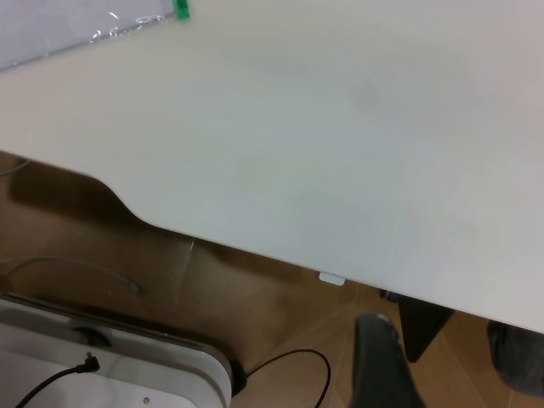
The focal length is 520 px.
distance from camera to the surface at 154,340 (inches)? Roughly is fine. Depth: 44 in.
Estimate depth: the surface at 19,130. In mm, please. 413 mm from the camera.
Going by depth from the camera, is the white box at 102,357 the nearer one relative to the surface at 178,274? yes
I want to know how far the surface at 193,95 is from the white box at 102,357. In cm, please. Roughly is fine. Estimated: 72 cm.
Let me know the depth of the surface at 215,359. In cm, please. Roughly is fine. 114 cm, roughly.
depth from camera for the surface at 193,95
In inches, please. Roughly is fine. 17 in from the camera.
